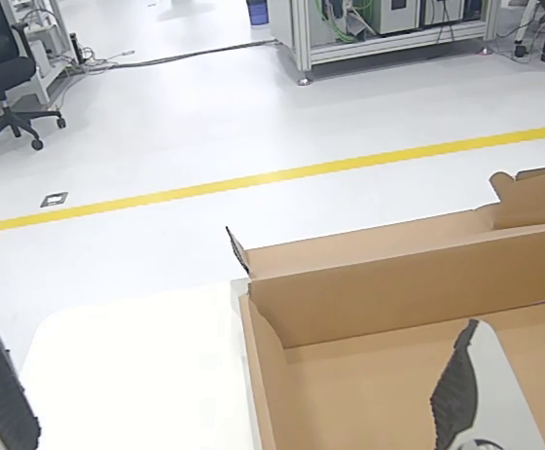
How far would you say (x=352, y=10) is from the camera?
10.486 feet

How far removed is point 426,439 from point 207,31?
15.276 ft

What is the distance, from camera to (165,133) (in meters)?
2.73

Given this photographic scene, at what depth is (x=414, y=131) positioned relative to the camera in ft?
7.83

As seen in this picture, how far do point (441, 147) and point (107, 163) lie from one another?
1.66m

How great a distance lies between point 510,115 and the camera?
241.2 centimetres

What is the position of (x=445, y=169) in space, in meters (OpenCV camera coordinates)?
(0.705, -0.219, 2.046)

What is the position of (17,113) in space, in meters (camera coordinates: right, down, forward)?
(-1.655, -0.736, 2.964)

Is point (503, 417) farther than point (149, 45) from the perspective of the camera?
No

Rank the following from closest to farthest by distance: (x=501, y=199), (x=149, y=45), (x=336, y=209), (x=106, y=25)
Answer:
(x=501, y=199) → (x=336, y=209) → (x=149, y=45) → (x=106, y=25)

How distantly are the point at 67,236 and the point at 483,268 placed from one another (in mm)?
1866

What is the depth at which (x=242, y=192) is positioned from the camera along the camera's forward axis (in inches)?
81.25

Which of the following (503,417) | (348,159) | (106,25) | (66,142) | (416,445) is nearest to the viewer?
(503,417)

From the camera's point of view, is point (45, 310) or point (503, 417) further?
point (45, 310)

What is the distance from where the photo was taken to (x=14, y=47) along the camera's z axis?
2897mm

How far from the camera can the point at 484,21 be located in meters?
3.16

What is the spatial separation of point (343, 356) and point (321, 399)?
0.158 feet

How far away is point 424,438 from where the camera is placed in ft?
1.02

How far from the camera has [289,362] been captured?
380 mm

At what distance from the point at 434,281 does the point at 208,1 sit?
5.55 m

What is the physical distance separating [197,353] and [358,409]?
155mm

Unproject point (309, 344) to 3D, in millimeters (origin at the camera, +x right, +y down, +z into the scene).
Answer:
(33, 102, 395)
